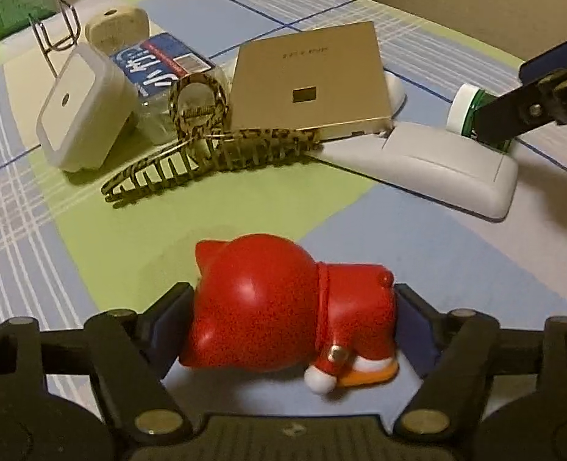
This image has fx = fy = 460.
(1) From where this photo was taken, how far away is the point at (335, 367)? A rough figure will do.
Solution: The range from the camera to the point at (335, 367) is 13 cm.
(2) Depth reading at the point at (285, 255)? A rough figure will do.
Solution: The z-distance from the camera to the point at (285, 255) is 14 cm.
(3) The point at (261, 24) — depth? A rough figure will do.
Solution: The range from the camera to the point at (261, 24) is 35 cm.
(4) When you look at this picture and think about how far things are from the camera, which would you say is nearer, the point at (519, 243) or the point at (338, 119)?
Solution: Between the point at (338, 119) and the point at (519, 243), the nearer to the camera turns out to be the point at (519, 243).
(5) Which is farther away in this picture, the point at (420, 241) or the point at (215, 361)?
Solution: For the point at (420, 241) versus the point at (215, 361), the deeper object is the point at (420, 241).
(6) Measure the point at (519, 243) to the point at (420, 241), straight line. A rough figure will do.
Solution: distance from the point at (519, 243) to the point at (420, 241) is roughly 5 cm
